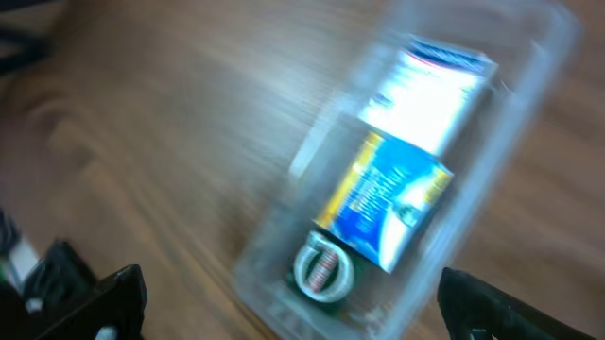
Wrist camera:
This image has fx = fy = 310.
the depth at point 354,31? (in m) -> 0.391m.
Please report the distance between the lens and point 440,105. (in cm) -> 28.7cm.
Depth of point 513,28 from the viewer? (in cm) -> 33.1cm.
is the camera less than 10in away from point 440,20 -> No.
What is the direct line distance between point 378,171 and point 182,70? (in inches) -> 13.5in.
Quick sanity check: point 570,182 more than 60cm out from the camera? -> No.
